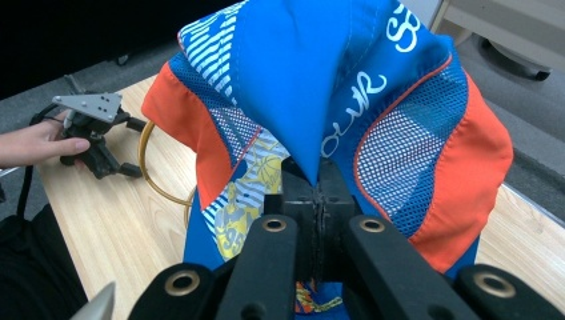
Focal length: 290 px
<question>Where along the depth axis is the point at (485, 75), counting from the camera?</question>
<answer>Approximately 62.7 in.</answer>
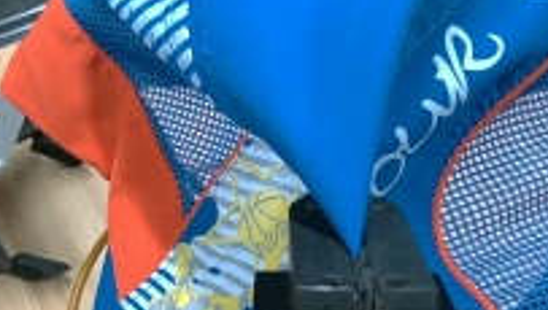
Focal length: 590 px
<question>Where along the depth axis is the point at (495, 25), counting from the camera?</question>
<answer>Approximately 4.2 in.</answer>
